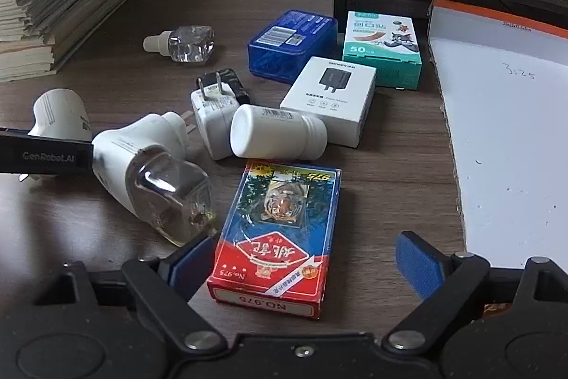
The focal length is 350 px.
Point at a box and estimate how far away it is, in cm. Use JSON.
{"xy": [335, 91], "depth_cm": 25.8}
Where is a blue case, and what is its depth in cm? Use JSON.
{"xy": [280, 50], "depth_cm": 29.3}
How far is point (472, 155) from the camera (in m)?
0.244
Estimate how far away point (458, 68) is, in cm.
32.8
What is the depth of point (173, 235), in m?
0.186
